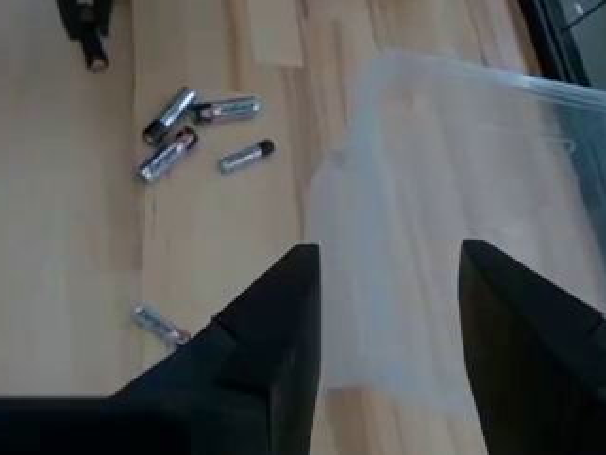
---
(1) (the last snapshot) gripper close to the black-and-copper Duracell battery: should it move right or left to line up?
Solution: Left
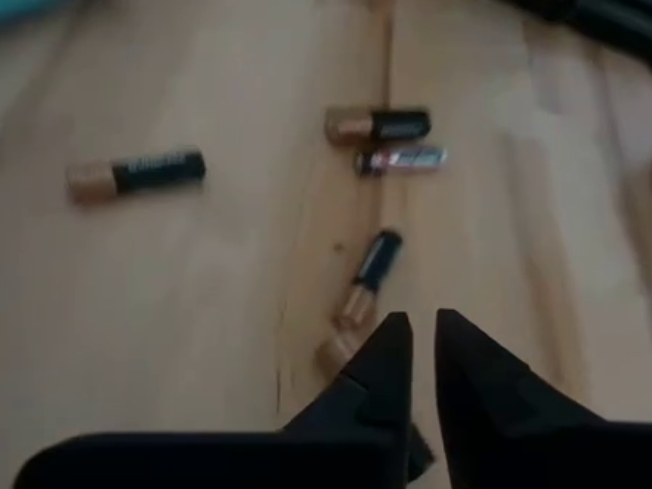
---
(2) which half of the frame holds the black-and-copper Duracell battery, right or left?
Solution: Left
